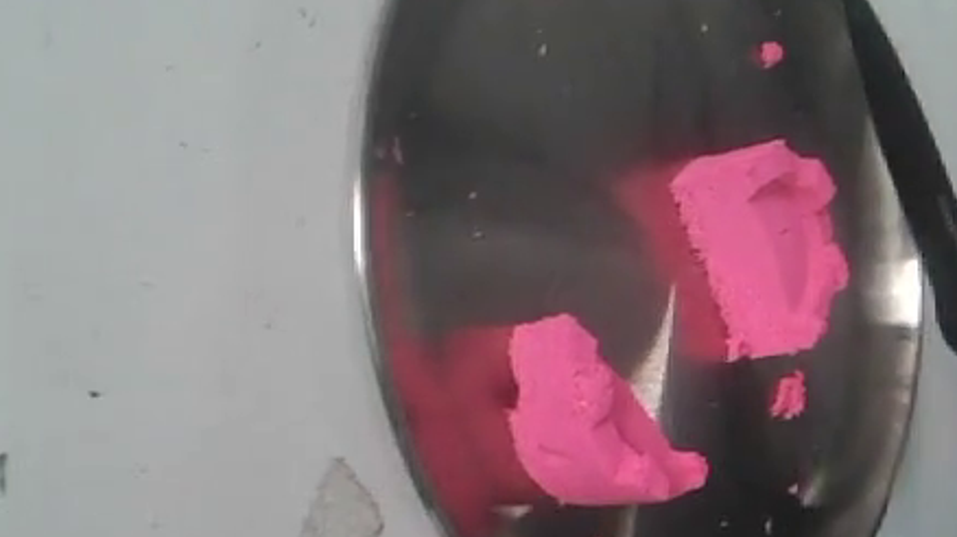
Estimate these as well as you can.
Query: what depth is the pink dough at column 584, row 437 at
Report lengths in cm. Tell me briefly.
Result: I'd estimate 27.3 cm.
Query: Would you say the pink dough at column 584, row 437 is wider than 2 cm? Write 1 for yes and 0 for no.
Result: 1
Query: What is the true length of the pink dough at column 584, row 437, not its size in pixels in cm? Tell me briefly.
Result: It measures roughly 5.4 cm.
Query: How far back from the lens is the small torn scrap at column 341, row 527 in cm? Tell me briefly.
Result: 25.3 cm or so.
